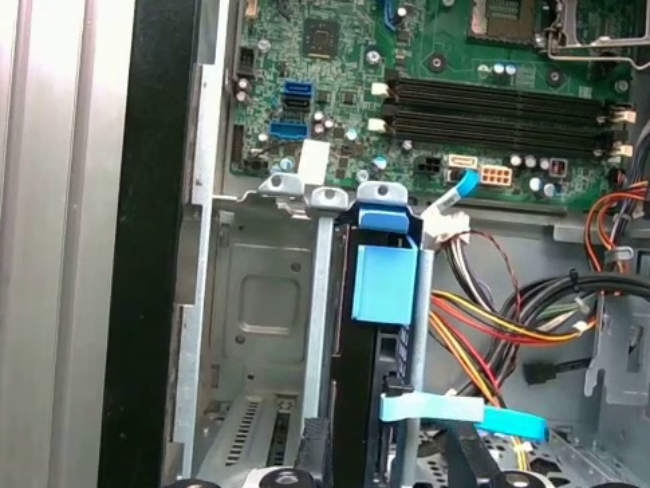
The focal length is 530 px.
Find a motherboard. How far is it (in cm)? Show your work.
Position in the image: (397, 61)
Endpoints: (238, 53), (628, 61)
Size in pixels = sqrt((628 - 238)^2 + (61 - 53)^2) = 390 px
Physical size: about 23.7 cm
Depth = focal length * physical size / size in pixels = 530 * 23.7 / 390 = 32.2 cm
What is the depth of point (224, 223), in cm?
32.8
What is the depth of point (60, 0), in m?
0.322
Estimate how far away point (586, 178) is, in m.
0.330
